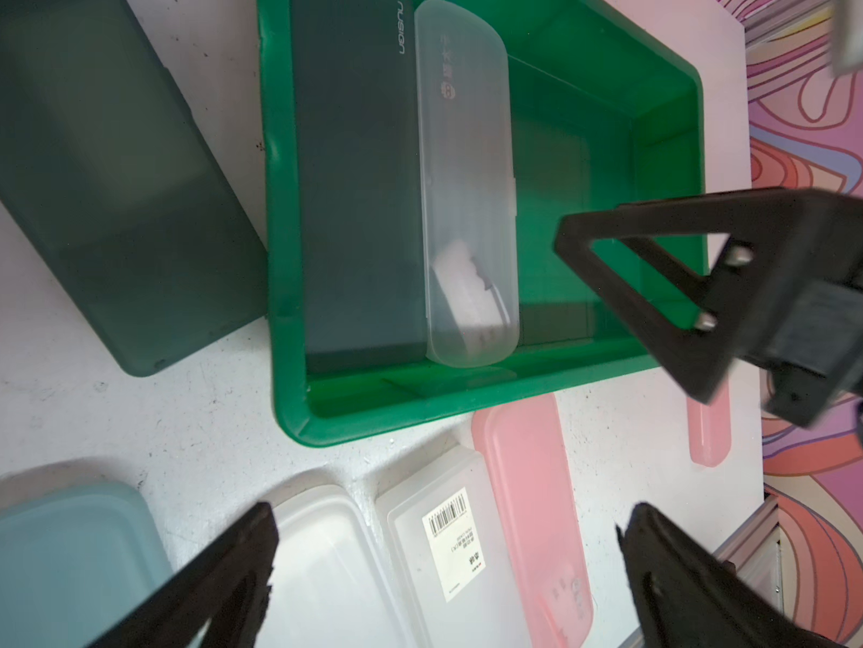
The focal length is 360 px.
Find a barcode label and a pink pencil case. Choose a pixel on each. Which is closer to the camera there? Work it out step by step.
Barcode label: pixel (453, 509), depth ≈ 22.2 cm
Pink pencil case: pixel (518, 433), depth ≈ 26.8 cm
Comparison: 22.2 < 26.8
Answer: barcode label
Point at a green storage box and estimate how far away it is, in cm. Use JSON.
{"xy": [607, 95], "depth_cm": 33.8}
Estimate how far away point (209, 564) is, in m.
0.072
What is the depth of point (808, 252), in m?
0.108
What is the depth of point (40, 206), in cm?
13.1
